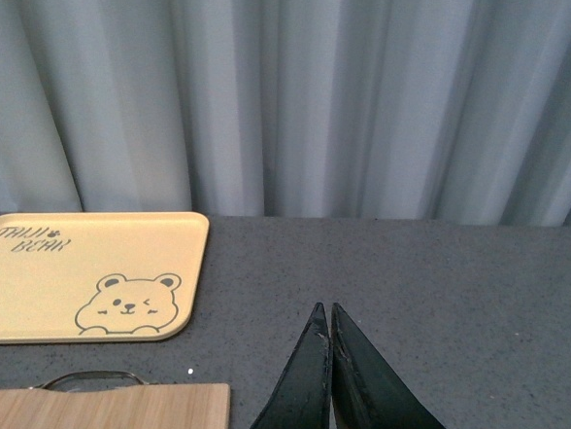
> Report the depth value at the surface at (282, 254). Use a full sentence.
The depth at the surface at (282, 254) is 50.6 centimeters.
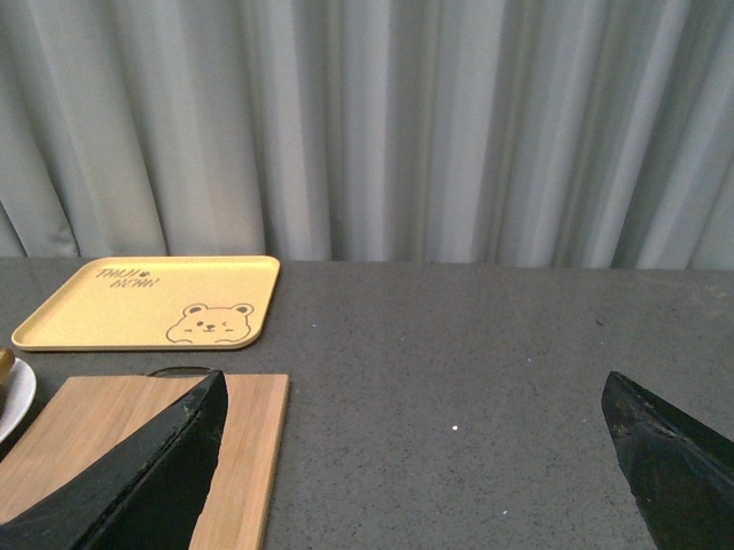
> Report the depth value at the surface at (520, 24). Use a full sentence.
The depth at the surface at (520, 24) is 59.8 centimeters.
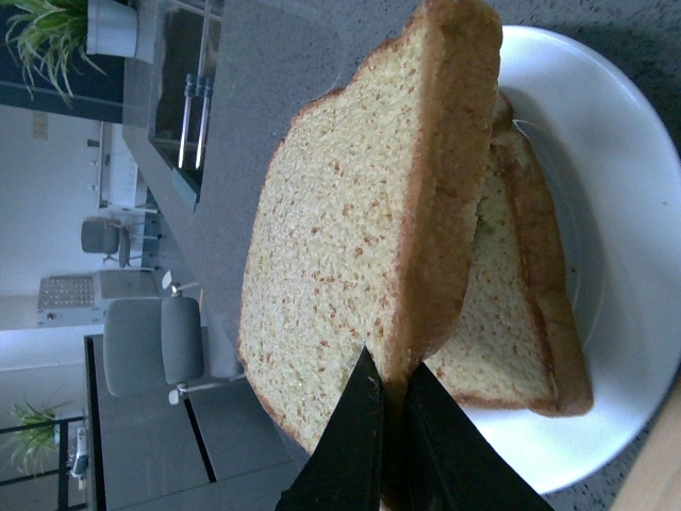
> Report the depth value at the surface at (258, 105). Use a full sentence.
The depth at the surface at (258, 105) is 46.4 centimeters.
